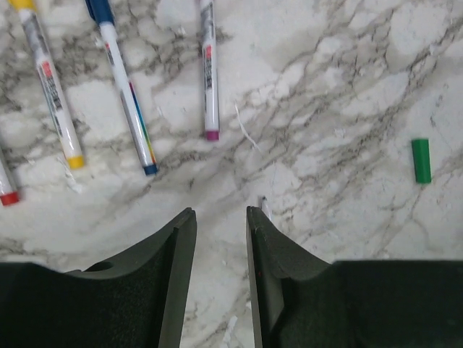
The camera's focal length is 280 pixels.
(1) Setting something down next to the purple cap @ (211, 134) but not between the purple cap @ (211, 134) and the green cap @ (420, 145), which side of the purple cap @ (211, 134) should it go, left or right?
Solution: Left
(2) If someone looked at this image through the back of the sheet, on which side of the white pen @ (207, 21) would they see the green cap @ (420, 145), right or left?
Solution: Left
